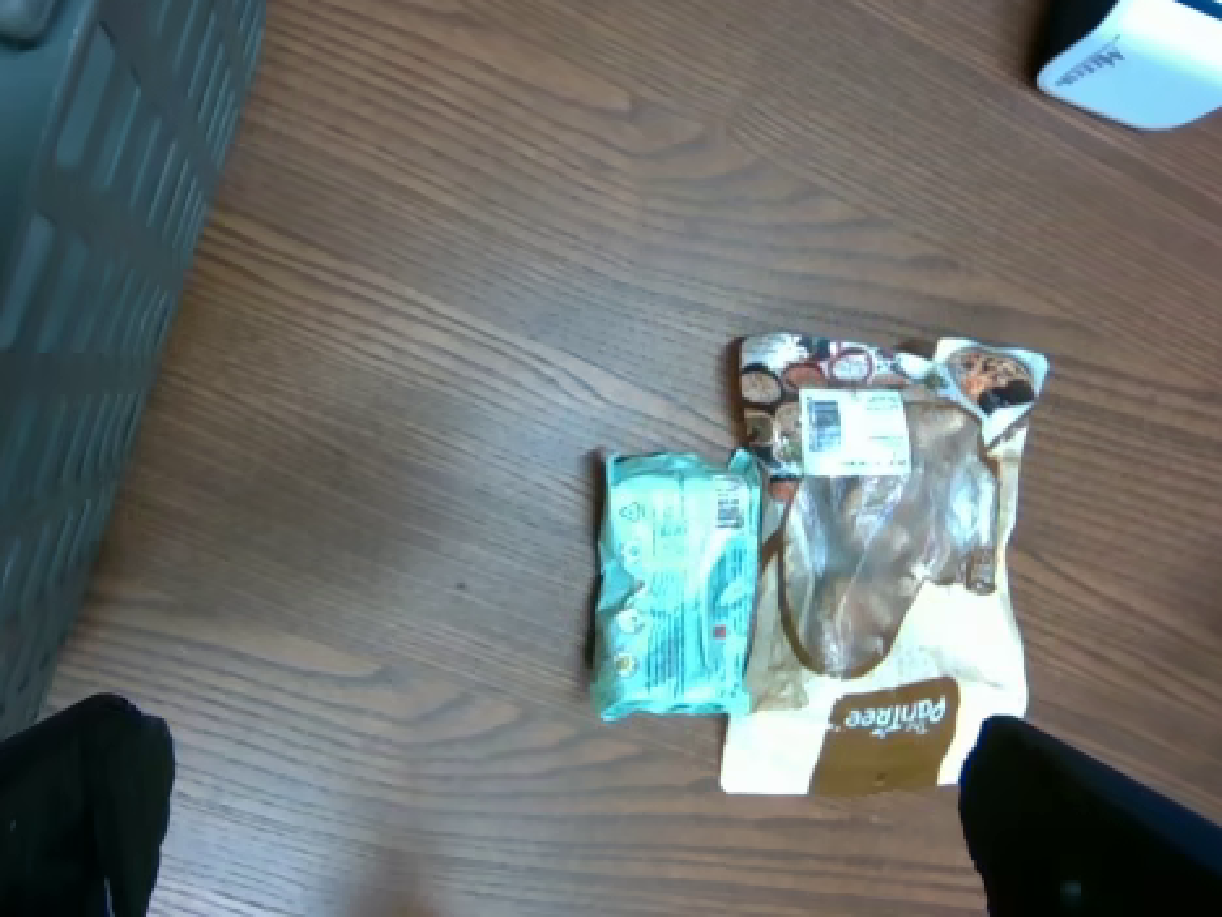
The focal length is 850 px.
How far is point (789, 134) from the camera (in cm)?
40.7
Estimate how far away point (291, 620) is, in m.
0.374
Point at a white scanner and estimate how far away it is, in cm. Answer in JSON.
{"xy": [1165, 43], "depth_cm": 37.9}
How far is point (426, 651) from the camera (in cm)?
38.7
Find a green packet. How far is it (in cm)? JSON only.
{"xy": [682, 502], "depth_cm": 38.1}
